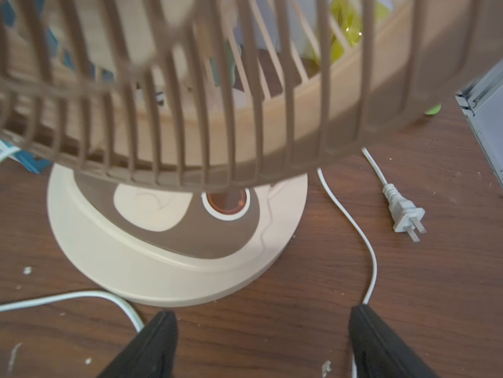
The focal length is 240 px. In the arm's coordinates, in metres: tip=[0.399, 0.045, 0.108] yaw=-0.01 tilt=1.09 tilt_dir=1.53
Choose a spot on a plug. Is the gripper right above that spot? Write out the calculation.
Plug: at (406, 213)
Where the gripper would land: (243, 341)
Gap right in the picture ≈ 0.139 m
Gap up in the picture ≈ 0.091 m
Picture right, in the arm's axes = (cos(yaw), sin(yaw)) = (cos(-0.01), sin(-0.01)) = (1.000, -0.010)
Picture up, in the arm's axes = (-sin(yaw), cos(yaw)) = (0.010, 1.000)
Move = gap right × picture right + gap up × picture up = 0.139 × (1.000, -0.010) + 0.091 × (0.010, 1.000) = (0.140, 0.090) m
Goal = tip + move = (0.399, 0.045) + (0.140, 0.090) = (0.539, 0.135) m
Length of the move = √(0.140² + 0.090²) = 0.166 m
Lined up (within 0.02 m)? 0.166 ≥ 0.02, so no
